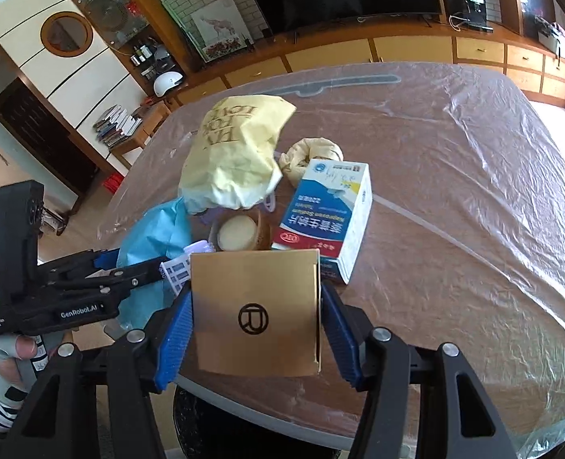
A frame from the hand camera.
### Measured from the camera, is the spot at pixel (227,166) farther than the spot at pixel (220,76)?
No

### Estimate the camera's range to the spot at pixel (254,296). Tell me briefly.
Roughly 4.1 in.

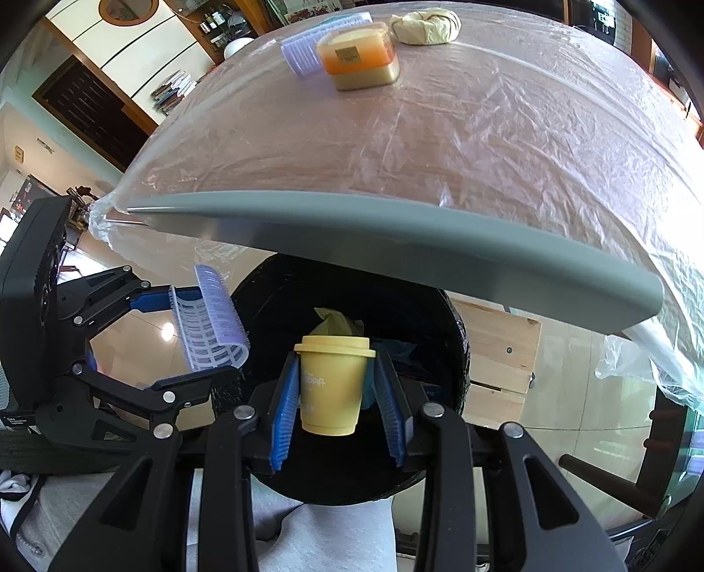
### Measured from the camera, is the spot at pixel (241,207) farther than the spot at pixel (236,321)?
No

### Estimate the camera's range to the spot at pixel (398,98). Tell me briefly.
Roughly 4.7 in.

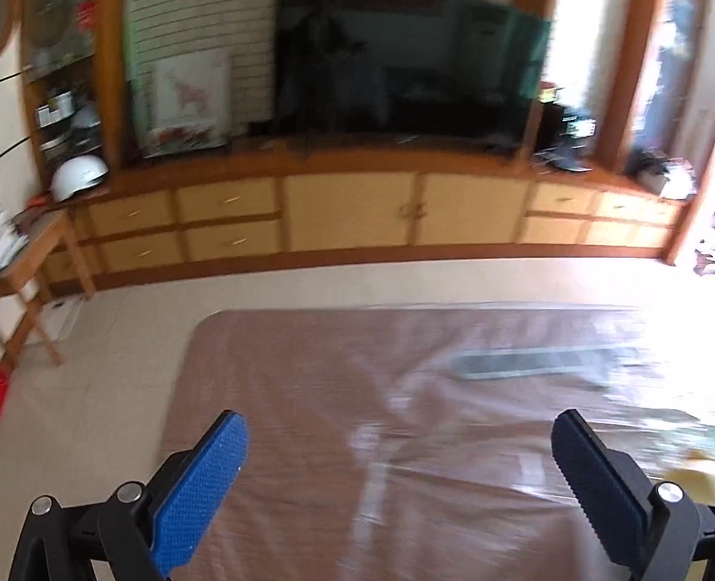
### Measured from the camera, is the spot at pixel (197,518) farther than the spot at pixel (238,79)?
No

### Estimate the camera's range to the spot at pixel (702,286). Tell me briefly.
Roughly 72.2 in.

